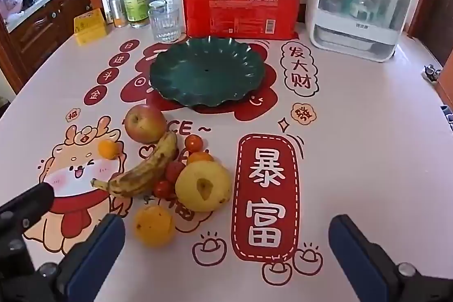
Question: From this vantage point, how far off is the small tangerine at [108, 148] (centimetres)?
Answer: Close to 37.2 cm.

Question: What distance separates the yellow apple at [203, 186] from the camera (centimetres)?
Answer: About 30.4 cm from the camera.

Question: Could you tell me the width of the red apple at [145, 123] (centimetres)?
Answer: Best guess: 7.4 cm.

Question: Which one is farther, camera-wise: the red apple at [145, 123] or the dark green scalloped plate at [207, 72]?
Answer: The dark green scalloped plate sits farther back.

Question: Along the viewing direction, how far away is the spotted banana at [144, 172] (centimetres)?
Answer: 32.4 cm or so.

